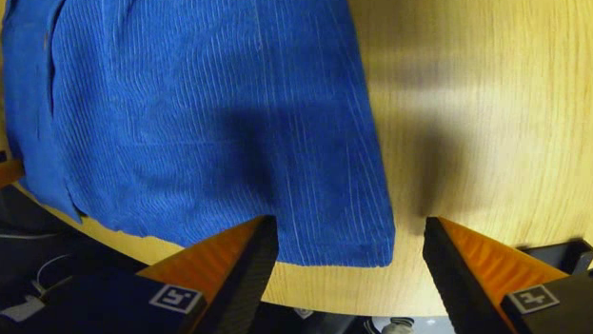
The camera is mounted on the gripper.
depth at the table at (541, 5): 9.3 cm
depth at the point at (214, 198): 16.8 cm
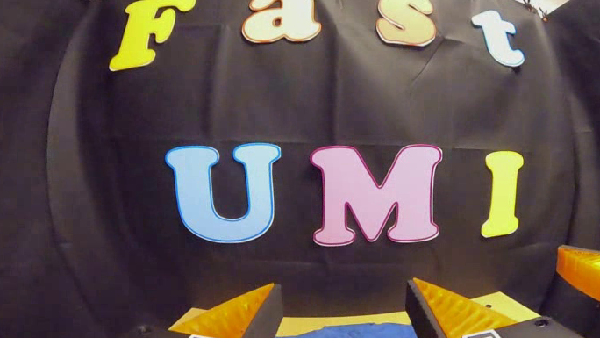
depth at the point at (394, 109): 73.4 cm
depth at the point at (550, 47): 70.2 cm
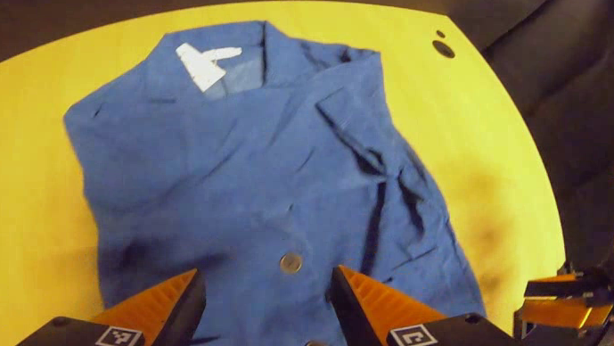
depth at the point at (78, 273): 22.9 cm
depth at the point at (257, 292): 25.3 cm
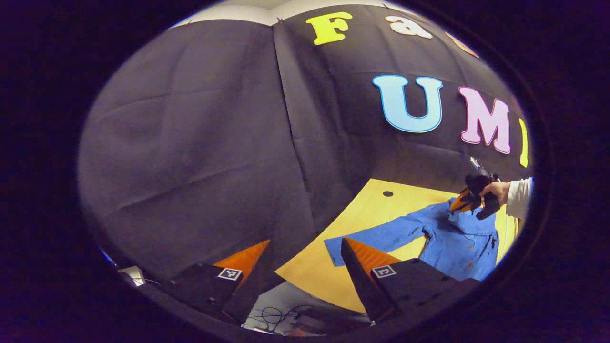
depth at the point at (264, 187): 69.5 cm
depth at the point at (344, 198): 97.9 cm
